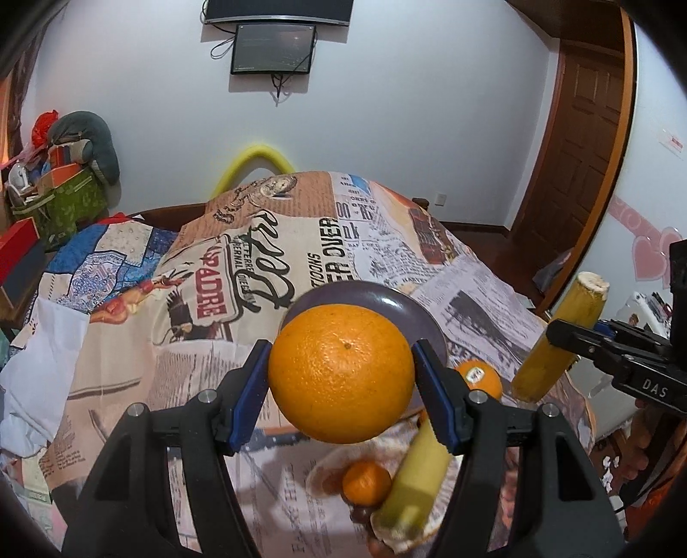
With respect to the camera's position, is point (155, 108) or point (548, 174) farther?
point (548, 174)

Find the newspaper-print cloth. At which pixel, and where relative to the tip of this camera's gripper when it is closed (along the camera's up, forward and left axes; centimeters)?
[241,275], offset (3.7, 24.4, 15.4)

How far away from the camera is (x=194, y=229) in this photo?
0.549 metres

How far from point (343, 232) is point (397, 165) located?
1242 mm

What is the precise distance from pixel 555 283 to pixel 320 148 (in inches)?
59.74

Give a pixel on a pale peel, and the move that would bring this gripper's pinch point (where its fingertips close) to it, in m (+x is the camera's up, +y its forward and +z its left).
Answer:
(326, 472), offset (-0.120, 0.036, 0.013)

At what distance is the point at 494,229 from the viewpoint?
214.5 centimetres

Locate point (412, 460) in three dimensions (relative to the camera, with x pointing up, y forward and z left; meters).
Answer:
(-0.139, 0.161, -0.052)

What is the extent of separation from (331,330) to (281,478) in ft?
0.532

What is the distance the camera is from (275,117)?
1.186 metres

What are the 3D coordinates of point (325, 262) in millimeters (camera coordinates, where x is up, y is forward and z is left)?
(24, 448, 32)

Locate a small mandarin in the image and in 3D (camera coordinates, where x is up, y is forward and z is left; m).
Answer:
(366, 483), at (-0.148, 0.146, -0.016)

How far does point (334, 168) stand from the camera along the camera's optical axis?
4.818 feet

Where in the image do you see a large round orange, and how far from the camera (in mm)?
(342, 372), 89 mm

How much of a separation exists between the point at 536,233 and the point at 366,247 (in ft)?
6.742

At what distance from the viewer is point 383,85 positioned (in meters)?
1.192

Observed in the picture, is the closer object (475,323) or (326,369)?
(326,369)

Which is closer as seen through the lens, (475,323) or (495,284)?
(475,323)

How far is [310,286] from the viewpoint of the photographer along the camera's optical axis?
14.92 inches

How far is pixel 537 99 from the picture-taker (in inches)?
53.52

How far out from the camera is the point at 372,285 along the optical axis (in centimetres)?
36.2
